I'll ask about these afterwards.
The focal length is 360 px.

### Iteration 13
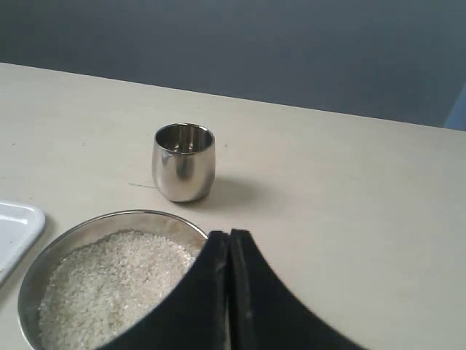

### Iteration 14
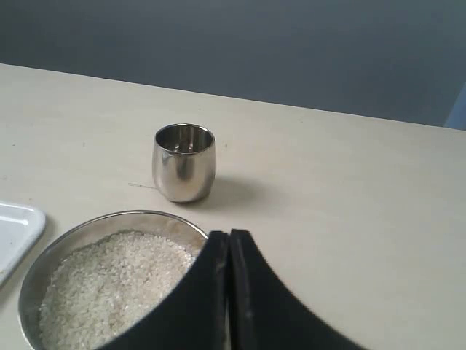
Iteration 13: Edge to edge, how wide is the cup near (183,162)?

6.9cm.

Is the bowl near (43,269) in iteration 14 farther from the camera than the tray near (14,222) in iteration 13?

No.

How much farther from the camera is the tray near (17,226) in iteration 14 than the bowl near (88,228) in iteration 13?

7.3cm.

